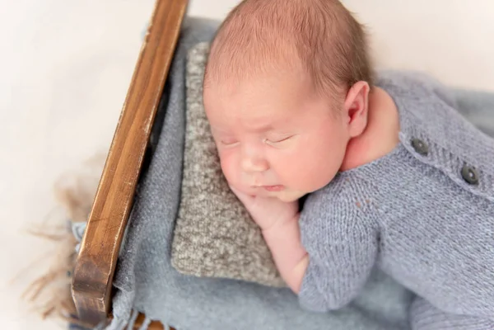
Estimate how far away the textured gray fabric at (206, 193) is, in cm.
45.3
